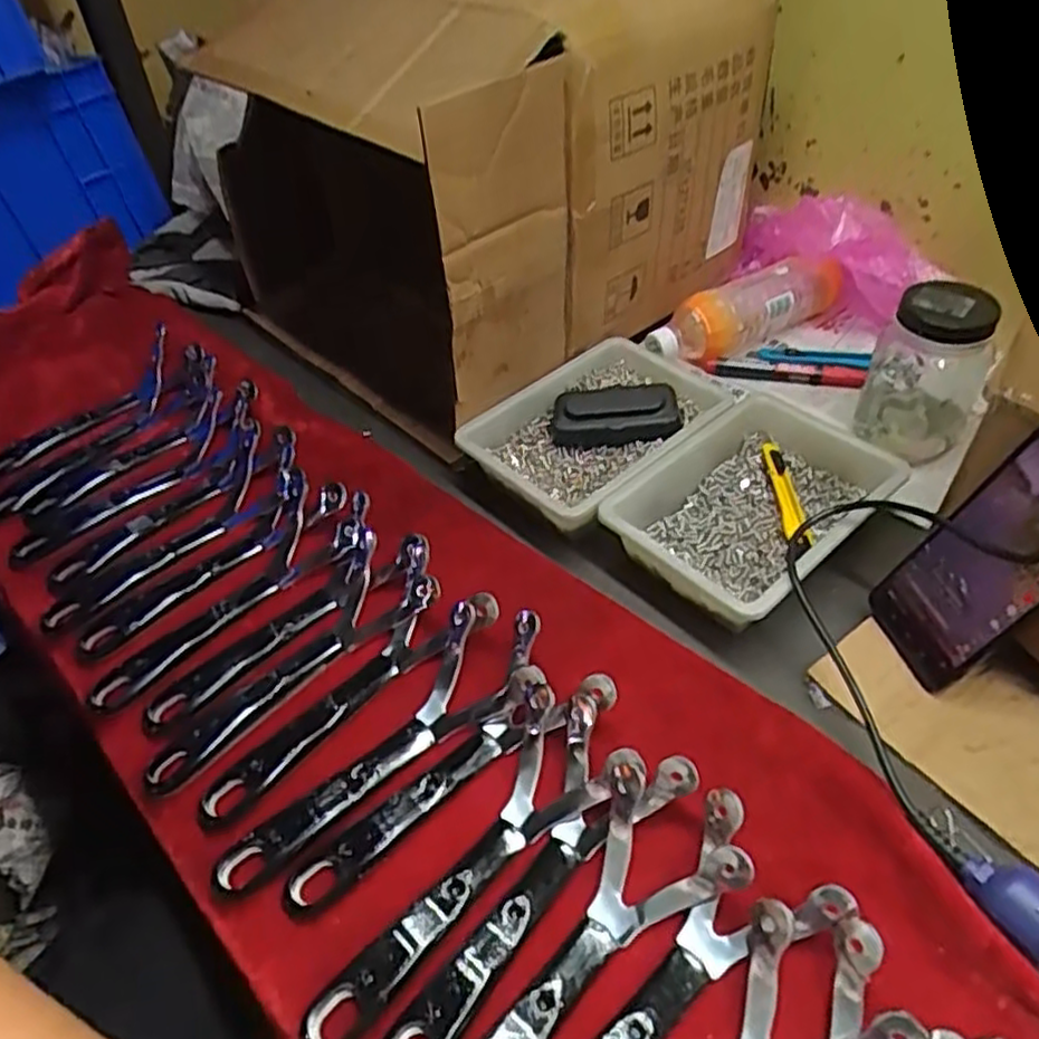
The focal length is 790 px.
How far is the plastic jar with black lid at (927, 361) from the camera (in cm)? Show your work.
Opposite edges: (959, 281), (897, 457)
True span ≈ 15.0 cm
Span in pixels = √((959 − 897)² + (457 − 281)²) = 187 px
Depth = focal length × true span ÷ span in pixels = 790 × 15.0 ÷ 187 = 63.4 cm
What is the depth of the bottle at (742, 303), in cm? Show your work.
Opposite edges: (646, 349), (843, 274)
True span ≈ 20.8 cm
Span in pixels = √((843 − 646)² + (349 − 274)²) = 211 px
Depth = focal length × true span ÷ span in pixels = 790 × 20.8 ÷ 211 = 77.9 cm
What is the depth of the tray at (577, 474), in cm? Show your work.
Opposite edges: (523, 501), (687, 364)
True span ≈ 18.4 cm
Span in pixels = √((687 − 523)² + (501 − 364)²) = 214 px
Depth = focal length × true span ÷ span in pixels = 790 × 18.4 ÷ 214 = 67.9 cm
